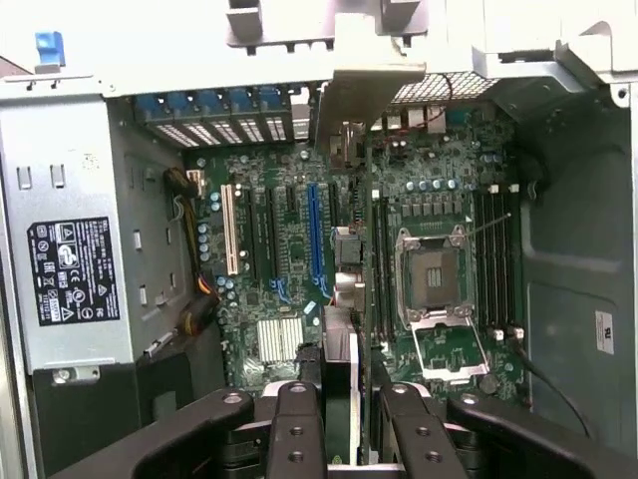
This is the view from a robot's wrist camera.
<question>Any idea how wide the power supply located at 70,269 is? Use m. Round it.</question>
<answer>0.12 meters</answer>
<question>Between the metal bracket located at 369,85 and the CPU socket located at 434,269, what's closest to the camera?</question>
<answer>the metal bracket</answer>
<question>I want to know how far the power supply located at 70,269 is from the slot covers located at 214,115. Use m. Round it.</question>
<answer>0.14 meters</answer>
